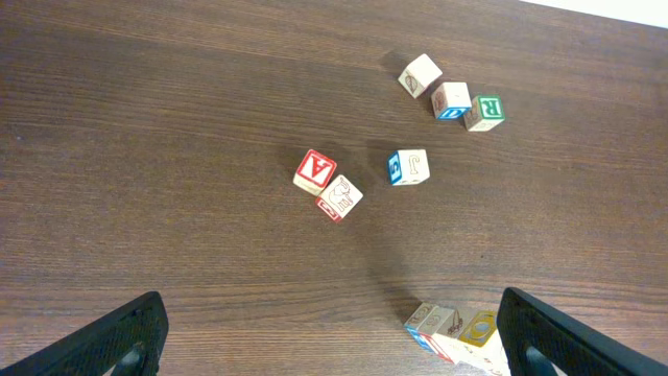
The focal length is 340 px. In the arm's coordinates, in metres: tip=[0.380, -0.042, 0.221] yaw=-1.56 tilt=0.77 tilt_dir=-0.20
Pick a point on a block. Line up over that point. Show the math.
Block: pixel (421, 73)
Spot straight below the gripper: (284, 295)
Error right in the picture ≈ 0.138 m
Error up in the picture ≈ 0.236 m
Picture right, in the arm's axes = (cos(yaw), sin(yaw)) = (cos(-1.56), sin(-1.56)) = (0.011, -1.000)
Picture up, in the arm's axes = (-sin(yaw), cos(yaw)) = (1.000, 0.011)
Move = error right × picture right + error up × picture up = 0.138 × (0.011, -1.000) + 0.236 × (1.000, 0.011) = (0.238, -0.135) m
New position = tip + move = (0.380, -0.042) + (0.238, -0.135) = (0.618, -0.177) m
Length of the move = √(0.238² + (-0.135)²) = 0.274 m
Lined up to begin with (within 0.02 m)? 0.274 ≥ 0.02, so no
